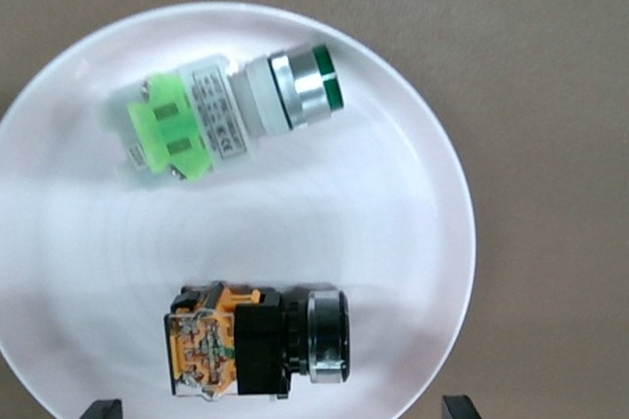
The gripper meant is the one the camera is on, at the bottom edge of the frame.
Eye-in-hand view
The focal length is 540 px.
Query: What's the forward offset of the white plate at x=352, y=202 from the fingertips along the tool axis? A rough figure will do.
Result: 2 in
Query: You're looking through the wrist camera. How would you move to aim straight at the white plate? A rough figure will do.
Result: 1 in right and 2 in up
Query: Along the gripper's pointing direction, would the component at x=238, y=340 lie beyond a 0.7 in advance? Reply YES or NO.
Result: YES
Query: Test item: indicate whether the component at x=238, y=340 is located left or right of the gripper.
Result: left
